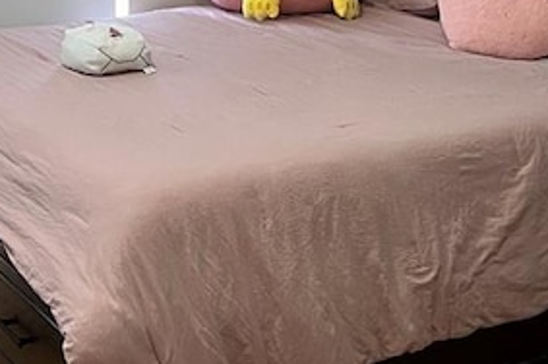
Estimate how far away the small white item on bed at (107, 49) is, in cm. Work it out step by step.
Endpoints: (60, 49), (150, 49)
True span ≈ 21.0 cm
Apparent span = 150 − 60 = 90 px
Focal length ≈ 1240 px
Distance from the camera = focal length × true span / apparent span = 1240 × 21.0 / 90 = 289.3 cm
